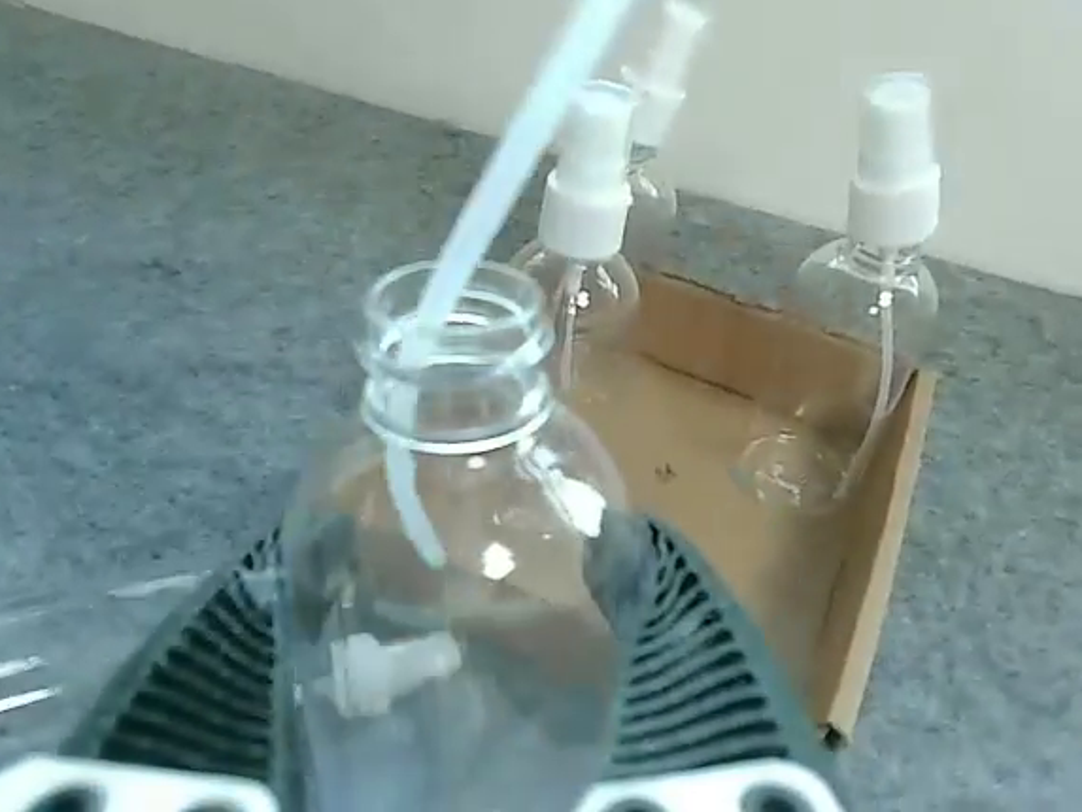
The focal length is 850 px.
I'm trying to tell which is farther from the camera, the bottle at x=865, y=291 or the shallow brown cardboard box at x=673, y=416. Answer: the shallow brown cardboard box
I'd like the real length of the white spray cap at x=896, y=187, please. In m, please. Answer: 0.045 m
